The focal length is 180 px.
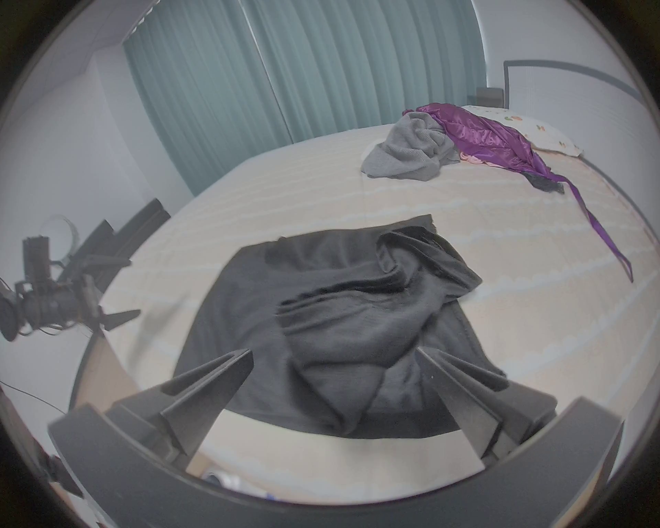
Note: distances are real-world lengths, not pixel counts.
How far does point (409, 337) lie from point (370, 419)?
6.4cm

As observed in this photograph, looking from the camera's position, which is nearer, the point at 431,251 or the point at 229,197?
the point at 431,251

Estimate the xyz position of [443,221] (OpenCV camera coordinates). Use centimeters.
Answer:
(15.4, -5.8, 21.3)

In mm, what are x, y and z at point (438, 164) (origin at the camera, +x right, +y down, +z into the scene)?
(215, -198, 290)

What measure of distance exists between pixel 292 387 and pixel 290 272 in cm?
11.9

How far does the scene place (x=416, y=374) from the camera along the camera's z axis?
0.10 meters

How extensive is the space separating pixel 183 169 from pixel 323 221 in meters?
2.56

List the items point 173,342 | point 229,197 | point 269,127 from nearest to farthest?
point 173,342, point 229,197, point 269,127

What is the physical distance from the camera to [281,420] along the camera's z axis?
0.11m

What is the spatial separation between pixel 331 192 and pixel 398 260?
237mm

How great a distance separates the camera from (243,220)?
0.37 metres

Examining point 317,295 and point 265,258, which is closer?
point 317,295

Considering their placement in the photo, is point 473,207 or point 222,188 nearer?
point 473,207

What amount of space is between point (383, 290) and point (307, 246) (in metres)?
0.10

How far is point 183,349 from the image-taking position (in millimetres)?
167

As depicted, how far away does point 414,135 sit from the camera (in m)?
0.28

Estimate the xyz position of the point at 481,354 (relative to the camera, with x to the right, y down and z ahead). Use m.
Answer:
(0.115, 0.068, 0.100)

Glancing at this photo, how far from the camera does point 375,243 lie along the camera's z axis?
195mm

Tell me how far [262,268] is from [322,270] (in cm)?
8.5

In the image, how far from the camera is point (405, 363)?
0.11m

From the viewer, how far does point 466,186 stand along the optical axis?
0.845 ft

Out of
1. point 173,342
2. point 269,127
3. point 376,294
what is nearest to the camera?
point 376,294

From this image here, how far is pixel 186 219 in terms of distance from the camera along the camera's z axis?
57.7cm
